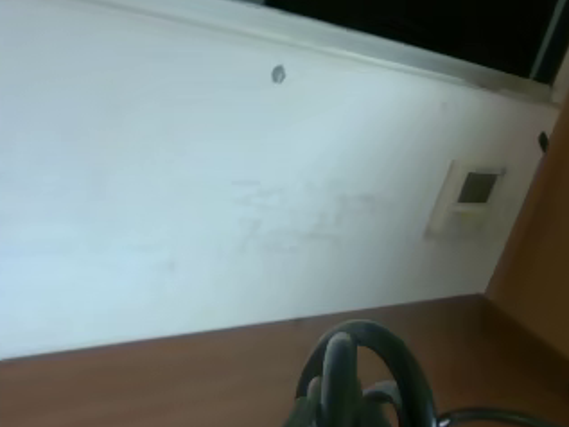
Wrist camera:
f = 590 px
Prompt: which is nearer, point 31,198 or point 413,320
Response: point 31,198

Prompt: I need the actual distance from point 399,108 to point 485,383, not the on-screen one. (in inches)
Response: 15.9 inches

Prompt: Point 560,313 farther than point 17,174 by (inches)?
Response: 16.2 inches

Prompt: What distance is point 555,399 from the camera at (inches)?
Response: 31.7 inches

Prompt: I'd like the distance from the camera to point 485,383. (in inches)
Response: 31.4 inches

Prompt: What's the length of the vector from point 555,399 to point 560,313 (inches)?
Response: 7.9 inches

